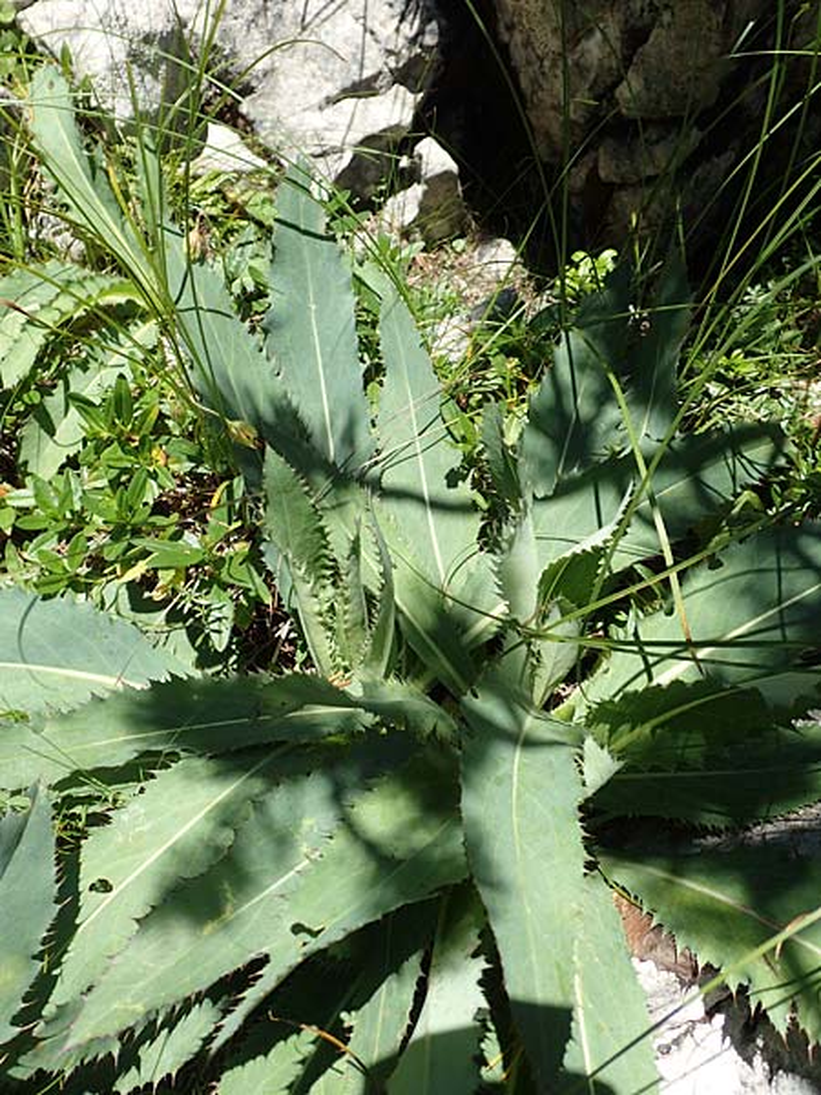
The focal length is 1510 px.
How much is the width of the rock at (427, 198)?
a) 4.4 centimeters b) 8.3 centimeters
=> b)
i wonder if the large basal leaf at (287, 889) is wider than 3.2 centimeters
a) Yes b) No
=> a)
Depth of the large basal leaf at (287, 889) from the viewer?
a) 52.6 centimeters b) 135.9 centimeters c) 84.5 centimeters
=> c)
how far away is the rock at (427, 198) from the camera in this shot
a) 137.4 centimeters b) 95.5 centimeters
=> a)
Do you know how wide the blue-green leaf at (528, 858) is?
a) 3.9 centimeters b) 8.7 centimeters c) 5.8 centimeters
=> c)
